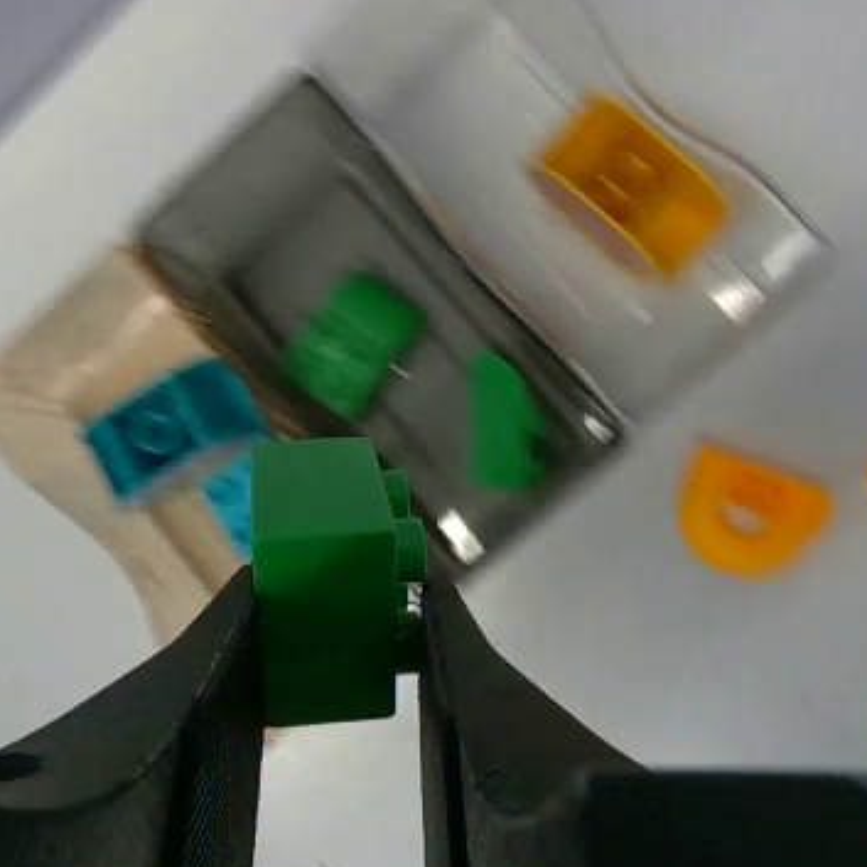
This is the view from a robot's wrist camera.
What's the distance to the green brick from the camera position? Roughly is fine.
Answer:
Somewhere near 5 in.
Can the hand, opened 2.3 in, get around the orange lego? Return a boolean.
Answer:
true
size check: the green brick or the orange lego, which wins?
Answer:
It's the orange lego.
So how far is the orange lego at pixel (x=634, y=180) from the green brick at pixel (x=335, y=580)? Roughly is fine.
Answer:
About 9 in, straight-line.
